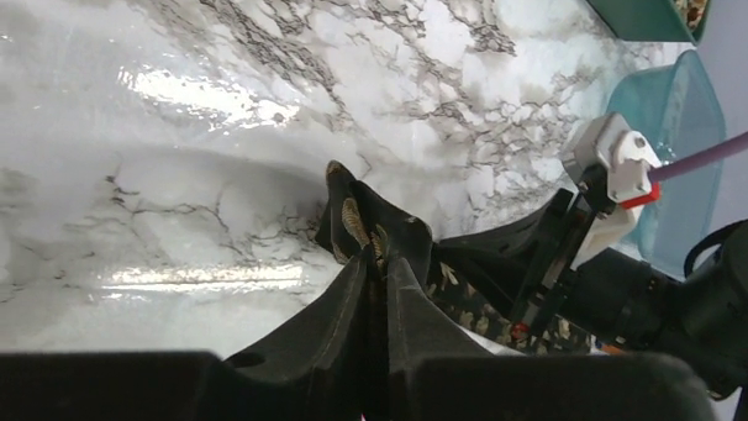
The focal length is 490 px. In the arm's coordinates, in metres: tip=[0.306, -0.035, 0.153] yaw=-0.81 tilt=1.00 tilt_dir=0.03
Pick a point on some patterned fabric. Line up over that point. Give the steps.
Patterned fabric: pixel (361, 219)
Going straight down, the gripper lands at: (188, 206)
Offset right in the picture ≈ 0.003 m
Offset up in the picture ≈ 0.014 m, after correcting for the viewing angle (in raw pixels, the point is below the landing spot)
Picture right, in the arm's axes = (cos(yaw), sin(yaw)) = (cos(-0.81), sin(-0.81)) = (0.689, -0.724)
Picture up, in the arm's axes = (-sin(yaw), cos(yaw)) = (0.724, 0.689)
Move = offset right × picture right + offset up × picture up = 0.003 × (0.689, -0.724) + 0.014 × (0.724, 0.689) = (0.012, 0.007) m
Target = tip + move = (0.306, -0.035) + (0.012, 0.007) = (0.318, -0.028) m
Length of the move = √(0.012² + 0.007²) = 0.014 m
Lined up before moving (within 0.02 m)? 0.014 < 0.02, so yes
